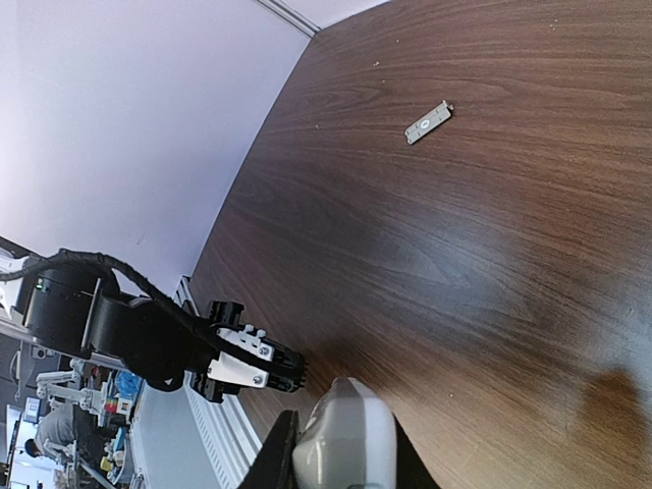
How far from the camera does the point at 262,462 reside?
2.56 inches

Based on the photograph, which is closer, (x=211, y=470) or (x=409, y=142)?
(x=409, y=142)

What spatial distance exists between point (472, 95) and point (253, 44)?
659 millimetres

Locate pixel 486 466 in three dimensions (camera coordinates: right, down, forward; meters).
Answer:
(0.105, 0.152, 0.184)

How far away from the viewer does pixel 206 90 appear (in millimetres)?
730

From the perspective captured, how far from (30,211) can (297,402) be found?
2.387 feet

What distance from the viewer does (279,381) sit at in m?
0.261

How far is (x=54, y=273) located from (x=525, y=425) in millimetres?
359

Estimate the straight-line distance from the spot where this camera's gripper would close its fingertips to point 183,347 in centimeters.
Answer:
16.8

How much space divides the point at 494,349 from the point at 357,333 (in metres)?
0.139

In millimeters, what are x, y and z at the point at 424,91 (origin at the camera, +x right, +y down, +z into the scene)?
(109, -177, 370)

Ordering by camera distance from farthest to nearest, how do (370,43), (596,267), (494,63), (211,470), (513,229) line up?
(370,43) → (211,470) → (494,63) → (513,229) → (596,267)

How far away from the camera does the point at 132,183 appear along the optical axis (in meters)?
0.698

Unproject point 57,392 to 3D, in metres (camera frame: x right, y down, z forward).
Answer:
(-1.141, 0.627, 1.033)

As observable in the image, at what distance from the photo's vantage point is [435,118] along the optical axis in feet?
1.110

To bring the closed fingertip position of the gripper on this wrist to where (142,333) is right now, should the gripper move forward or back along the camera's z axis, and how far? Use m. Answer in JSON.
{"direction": "forward", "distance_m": 0.109}

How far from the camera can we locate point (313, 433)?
0.060 meters

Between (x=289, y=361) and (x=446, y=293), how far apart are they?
0.137 metres

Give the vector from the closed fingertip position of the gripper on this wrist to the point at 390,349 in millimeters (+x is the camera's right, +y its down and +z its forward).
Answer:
(50, 38, 194)

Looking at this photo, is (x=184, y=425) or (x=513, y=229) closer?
(x=513, y=229)

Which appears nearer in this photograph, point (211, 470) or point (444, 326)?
point (444, 326)

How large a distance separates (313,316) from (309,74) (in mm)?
524

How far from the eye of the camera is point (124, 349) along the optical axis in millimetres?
190

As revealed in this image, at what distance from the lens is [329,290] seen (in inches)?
14.81

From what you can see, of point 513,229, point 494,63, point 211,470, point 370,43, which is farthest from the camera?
point 370,43

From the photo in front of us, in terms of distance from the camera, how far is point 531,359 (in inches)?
7.63

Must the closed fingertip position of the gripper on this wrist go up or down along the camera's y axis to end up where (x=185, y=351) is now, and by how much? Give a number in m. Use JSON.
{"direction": "down", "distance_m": 0.023}
